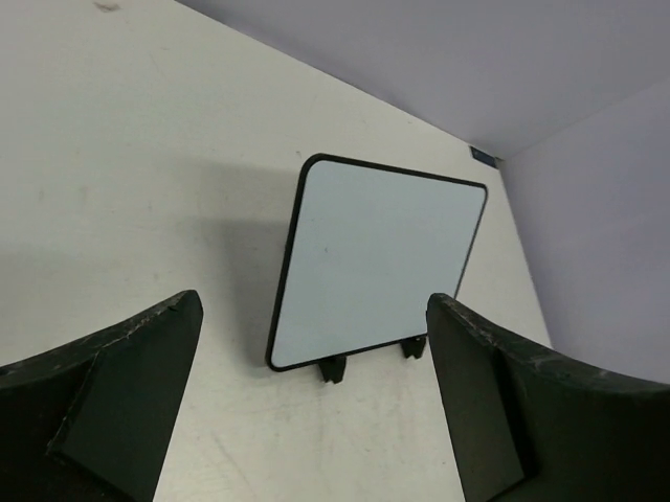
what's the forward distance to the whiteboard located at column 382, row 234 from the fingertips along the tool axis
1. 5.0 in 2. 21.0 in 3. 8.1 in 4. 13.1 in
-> 3.
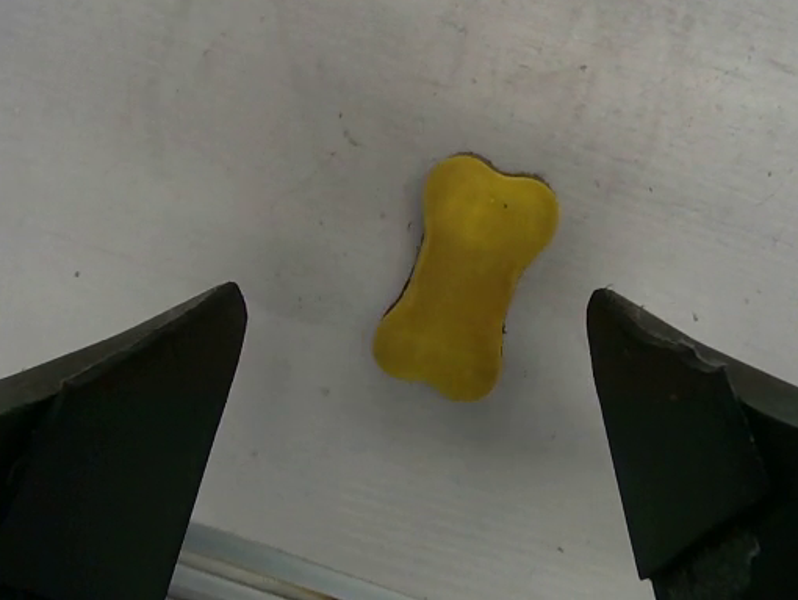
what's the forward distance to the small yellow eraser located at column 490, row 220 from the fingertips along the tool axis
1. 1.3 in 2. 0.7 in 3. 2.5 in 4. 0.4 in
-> 1.
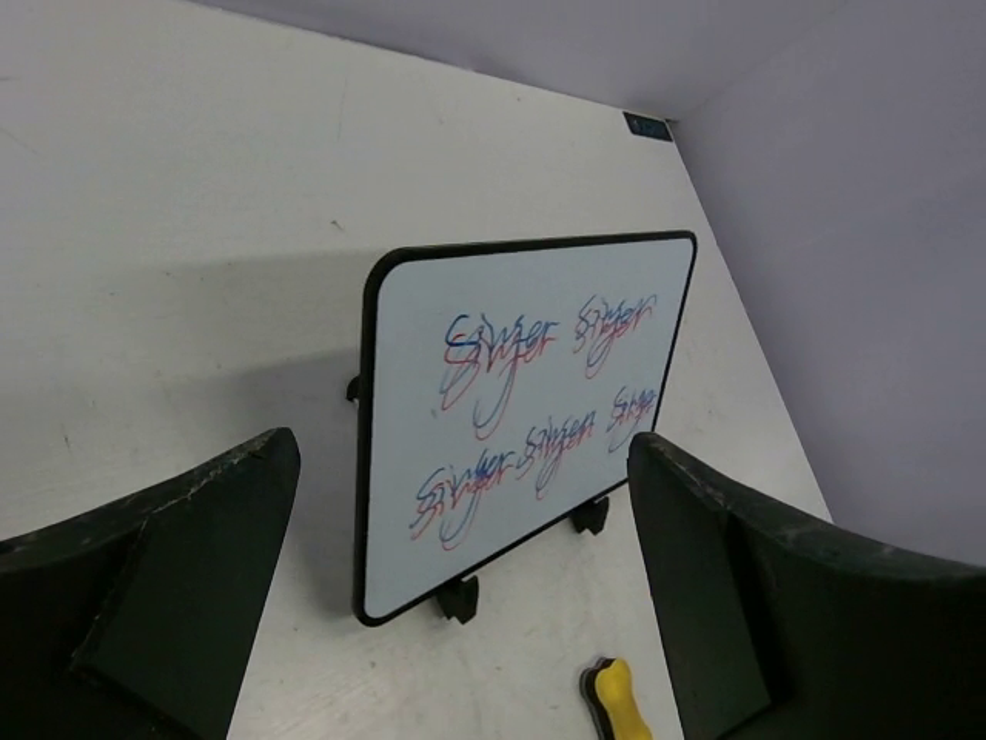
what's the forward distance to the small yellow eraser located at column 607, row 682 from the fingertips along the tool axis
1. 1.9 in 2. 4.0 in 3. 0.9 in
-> 3.
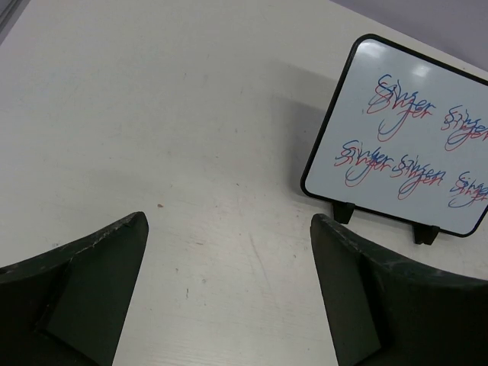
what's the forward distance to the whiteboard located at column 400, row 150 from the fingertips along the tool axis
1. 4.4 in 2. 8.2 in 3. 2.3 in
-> 2.
